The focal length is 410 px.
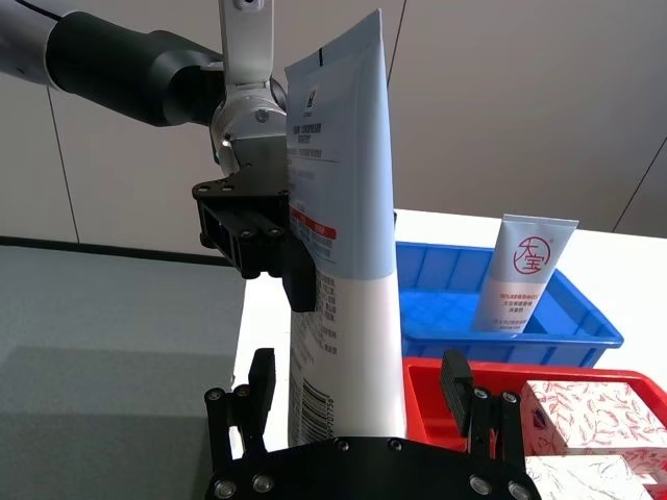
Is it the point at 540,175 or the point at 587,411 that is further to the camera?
the point at 540,175

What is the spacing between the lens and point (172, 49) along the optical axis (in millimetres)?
338

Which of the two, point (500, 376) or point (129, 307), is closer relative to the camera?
point (500, 376)

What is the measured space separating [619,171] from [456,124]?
657mm

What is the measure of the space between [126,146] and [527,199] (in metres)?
1.446

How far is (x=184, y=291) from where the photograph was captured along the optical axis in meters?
1.415

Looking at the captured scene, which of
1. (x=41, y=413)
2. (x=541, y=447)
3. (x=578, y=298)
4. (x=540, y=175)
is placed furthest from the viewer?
(x=540, y=175)

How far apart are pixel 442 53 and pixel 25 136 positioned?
4.470ft

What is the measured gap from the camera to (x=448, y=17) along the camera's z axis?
1.176 m

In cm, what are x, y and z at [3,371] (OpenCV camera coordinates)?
(-91.8, 32.9, 112.2)

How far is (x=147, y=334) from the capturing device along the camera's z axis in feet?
4.107

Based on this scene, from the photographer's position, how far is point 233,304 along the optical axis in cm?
137.4

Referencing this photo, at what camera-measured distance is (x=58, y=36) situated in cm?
33.6

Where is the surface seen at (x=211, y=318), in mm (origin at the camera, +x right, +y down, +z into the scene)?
(-402, 212, 1320)

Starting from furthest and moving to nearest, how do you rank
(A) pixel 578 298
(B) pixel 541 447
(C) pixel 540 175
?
(C) pixel 540 175
(A) pixel 578 298
(B) pixel 541 447

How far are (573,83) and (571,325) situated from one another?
45.10 inches

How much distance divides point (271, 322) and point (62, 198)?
138.2 cm

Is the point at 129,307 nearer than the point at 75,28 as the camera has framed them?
No

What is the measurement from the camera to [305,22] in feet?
3.871

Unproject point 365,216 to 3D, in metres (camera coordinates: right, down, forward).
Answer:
(0.009, -0.011, 0.120)

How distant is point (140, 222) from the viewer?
1.534m

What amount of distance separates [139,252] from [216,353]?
2.111 ft

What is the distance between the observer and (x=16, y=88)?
1.241 m
